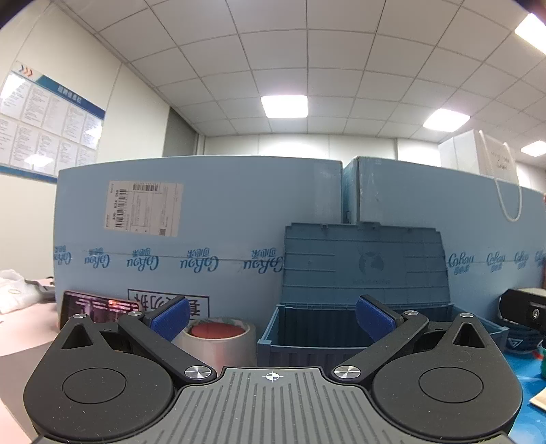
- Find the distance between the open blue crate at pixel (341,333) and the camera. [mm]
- 259 mm, roughly.
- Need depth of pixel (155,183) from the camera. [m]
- It's roughly 0.330 m from the lens.
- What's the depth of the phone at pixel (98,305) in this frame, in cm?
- 31.0 cm from the camera.
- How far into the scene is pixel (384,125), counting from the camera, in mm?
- 3443 mm.
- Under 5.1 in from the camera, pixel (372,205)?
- no
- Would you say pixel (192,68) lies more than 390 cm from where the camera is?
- no
